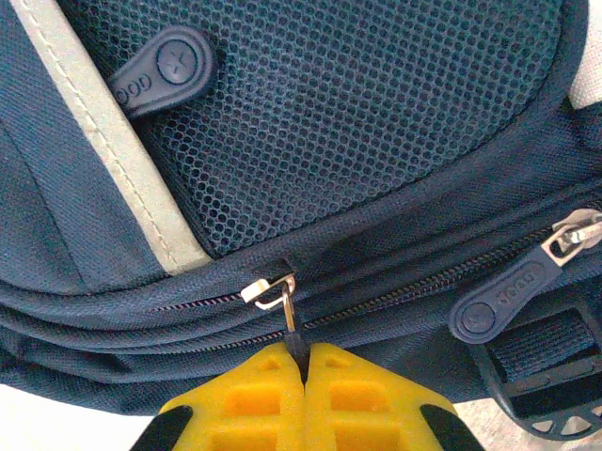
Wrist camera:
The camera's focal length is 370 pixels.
Q: Estimate the camera's range to point 576,294. Give it in m. Round it. Answer in a sentence.
A: I'd estimate 0.11m.
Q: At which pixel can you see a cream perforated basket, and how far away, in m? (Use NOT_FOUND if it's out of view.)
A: NOT_FOUND
Q: does the camera sit more than 0.25m from the metal slider @ 269,289
Return a boolean. (Use NOT_FOUND if it's out of view.)
A: false
